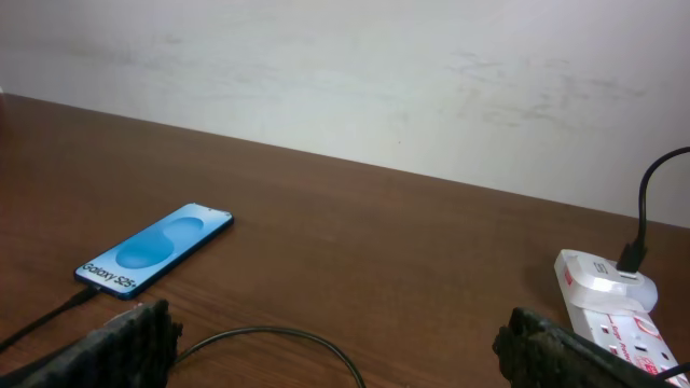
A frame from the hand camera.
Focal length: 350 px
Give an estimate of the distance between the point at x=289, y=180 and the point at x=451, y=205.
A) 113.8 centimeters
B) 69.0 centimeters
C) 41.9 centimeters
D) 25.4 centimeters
D
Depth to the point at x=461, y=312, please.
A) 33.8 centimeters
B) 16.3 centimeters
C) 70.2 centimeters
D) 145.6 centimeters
A
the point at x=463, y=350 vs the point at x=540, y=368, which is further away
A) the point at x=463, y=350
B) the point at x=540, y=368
A
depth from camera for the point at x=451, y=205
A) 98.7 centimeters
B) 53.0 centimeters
B
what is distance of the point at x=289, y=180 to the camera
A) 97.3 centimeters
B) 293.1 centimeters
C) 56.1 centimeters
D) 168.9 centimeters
C
